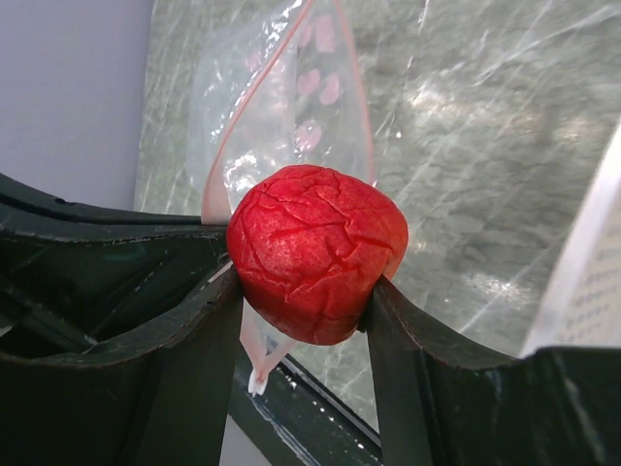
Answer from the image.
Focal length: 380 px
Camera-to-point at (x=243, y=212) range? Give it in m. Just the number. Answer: 0.132
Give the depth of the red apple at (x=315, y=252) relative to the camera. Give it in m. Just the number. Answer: 0.118
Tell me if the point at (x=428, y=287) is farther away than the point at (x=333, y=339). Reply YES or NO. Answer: YES.
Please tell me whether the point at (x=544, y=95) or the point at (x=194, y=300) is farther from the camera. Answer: point at (x=544, y=95)
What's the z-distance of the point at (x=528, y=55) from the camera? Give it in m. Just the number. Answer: 0.242
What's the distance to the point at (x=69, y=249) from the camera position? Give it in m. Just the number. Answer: 0.149
